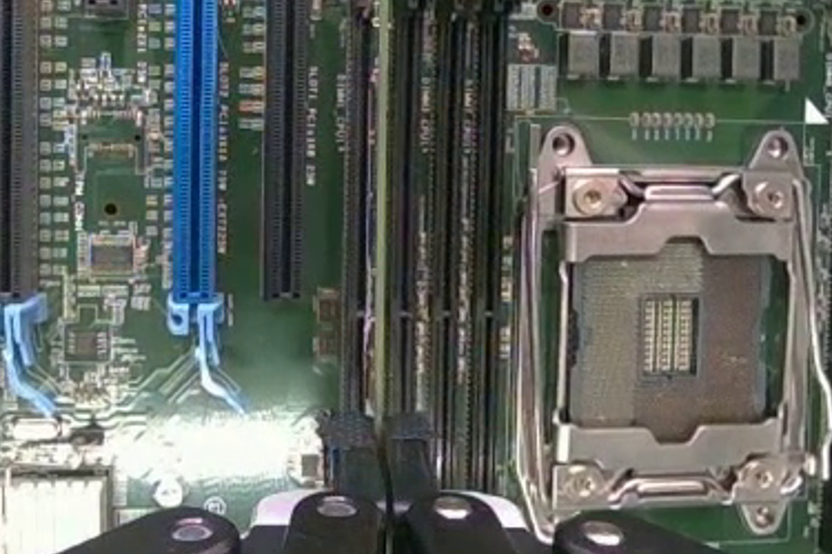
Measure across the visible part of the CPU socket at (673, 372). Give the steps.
Real size ≈ 8.3 cm
Opposite edges: (672, 501), (675, 166)
Apparent size = sqrt((675 - 672)^2 + (501 - 166)^2) = 335 px
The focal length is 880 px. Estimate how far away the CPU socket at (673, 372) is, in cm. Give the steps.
Depth = focal length * real size / apparent size = 880 * 8.3 / 335 = 21.8 cm
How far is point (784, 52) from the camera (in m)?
0.215
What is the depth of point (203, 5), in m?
0.197
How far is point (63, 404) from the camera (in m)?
0.203
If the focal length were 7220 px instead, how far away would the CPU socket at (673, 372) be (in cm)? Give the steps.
Depth = focal length * real size / apparent size = 7220 * 8.3 / 335 = 178.9 cm
